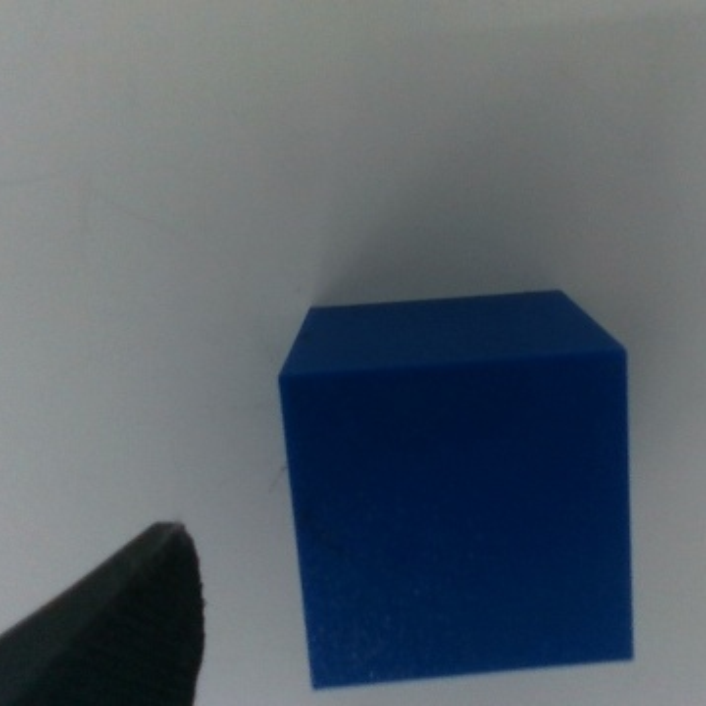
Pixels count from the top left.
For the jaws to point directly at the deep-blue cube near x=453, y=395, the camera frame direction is up.
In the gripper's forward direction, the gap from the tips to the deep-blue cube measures 0.016 metres.
